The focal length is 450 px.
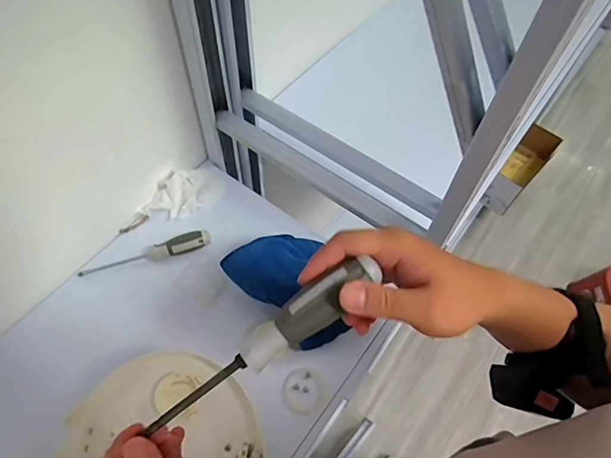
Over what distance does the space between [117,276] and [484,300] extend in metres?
0.517

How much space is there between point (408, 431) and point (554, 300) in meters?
1.235

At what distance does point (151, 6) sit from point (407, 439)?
1.382m

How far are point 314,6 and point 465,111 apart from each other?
1.070ft

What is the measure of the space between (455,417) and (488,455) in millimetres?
1201

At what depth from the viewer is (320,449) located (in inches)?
54.72

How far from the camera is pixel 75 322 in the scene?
2.099 ft

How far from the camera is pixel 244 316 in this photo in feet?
2.141

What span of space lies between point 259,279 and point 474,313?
1.037ft

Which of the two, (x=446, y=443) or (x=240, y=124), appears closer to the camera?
(x=240, y=124)

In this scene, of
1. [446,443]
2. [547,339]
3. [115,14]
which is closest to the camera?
[547,339]

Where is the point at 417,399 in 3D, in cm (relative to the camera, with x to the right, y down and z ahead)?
(36.2, 55.0, 144.8)

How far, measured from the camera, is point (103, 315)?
25.42 inches

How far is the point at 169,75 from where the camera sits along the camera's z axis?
2.101 ft

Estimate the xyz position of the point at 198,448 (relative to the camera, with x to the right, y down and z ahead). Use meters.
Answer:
(-0.117, 0.239, 0.489)

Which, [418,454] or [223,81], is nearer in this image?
[223,81]

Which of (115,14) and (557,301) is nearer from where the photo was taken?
(557,301)

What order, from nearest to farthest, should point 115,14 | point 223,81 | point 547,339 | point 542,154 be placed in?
point 547,339 → point 115,14 → point 223,81 → point 542,154

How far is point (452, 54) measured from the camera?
36.5 centimetres

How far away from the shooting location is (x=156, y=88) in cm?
64.8

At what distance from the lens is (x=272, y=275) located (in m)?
0.569

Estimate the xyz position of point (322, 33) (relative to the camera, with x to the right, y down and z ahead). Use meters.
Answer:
(0.024, -0.282, 0.648)

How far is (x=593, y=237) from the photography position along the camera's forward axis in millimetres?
1810
